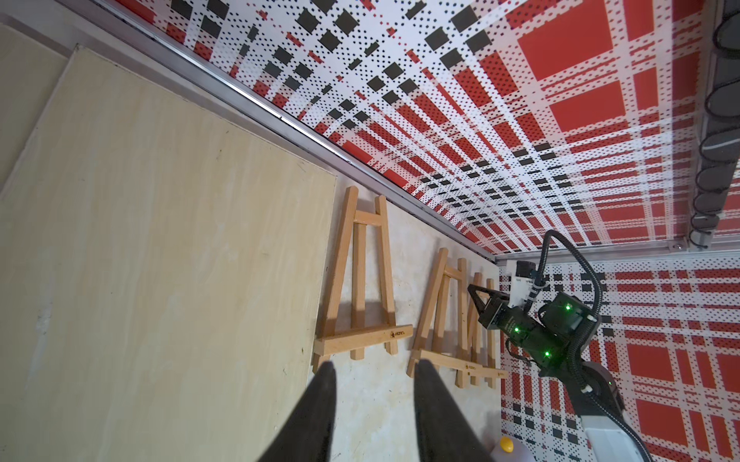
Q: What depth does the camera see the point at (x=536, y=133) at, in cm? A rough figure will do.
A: 40 cm or so.
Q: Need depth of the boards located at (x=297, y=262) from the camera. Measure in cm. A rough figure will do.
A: 38 cm.
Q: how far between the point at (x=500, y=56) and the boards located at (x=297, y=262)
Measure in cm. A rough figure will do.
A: 35 cm or so.
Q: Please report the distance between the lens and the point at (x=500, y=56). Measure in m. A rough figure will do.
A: Roughly 0.30 m from the viewpoint.
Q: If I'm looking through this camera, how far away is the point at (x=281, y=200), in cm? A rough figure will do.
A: 37 cm.
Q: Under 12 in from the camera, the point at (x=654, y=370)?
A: no
